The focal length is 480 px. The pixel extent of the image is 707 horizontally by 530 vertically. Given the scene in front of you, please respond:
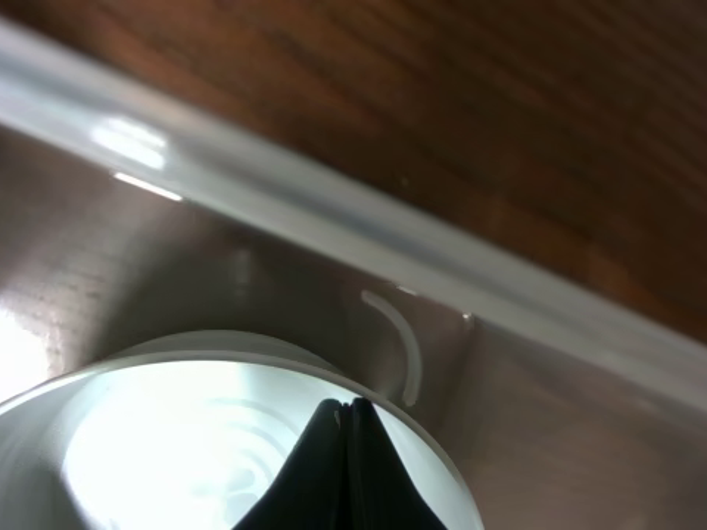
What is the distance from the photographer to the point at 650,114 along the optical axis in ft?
0.48

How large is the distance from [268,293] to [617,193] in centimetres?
11.2

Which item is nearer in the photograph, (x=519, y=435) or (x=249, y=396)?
(x=249, y=396)

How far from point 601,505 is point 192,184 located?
0.18 m

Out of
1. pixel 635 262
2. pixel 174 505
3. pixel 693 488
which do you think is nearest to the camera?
pixel 174 505

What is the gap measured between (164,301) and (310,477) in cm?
8.1

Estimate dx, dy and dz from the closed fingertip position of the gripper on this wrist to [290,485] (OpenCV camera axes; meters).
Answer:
(-0.005, -0.006, -0.034)

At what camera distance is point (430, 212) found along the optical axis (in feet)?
0.46

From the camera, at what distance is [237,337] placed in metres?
0.13

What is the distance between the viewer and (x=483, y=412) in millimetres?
157

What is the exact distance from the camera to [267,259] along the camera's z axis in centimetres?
13.1

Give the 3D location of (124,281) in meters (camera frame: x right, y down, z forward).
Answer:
(-0.060, 0.004, 0.124)

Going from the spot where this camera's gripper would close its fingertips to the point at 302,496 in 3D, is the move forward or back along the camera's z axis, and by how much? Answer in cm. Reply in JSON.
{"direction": "back", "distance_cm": 3.7}

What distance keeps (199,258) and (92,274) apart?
0.090 feet

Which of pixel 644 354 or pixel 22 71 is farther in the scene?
pixel 644 354

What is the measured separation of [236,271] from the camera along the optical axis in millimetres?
130

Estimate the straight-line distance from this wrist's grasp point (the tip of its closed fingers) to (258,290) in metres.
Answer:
0.05

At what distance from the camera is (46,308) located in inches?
4.75

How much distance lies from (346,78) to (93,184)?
71 millimetres

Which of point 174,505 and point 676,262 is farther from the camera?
point 676,262

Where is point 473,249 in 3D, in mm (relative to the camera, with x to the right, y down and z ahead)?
(36, -5, 144)

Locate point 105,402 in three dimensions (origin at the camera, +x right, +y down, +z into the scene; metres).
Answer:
(-0.067, 0.037, 0.127)

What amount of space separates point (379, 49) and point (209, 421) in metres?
0.11

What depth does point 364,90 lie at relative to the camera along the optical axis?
12.9 centimetres

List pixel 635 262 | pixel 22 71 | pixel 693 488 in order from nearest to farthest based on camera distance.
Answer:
pixel 22 71 < pixel 635 262 < pixel 693 488

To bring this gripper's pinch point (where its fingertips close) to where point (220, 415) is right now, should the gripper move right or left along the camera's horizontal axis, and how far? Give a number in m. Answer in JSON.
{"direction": "left", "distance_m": 0.035}

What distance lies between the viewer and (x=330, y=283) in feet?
0.45
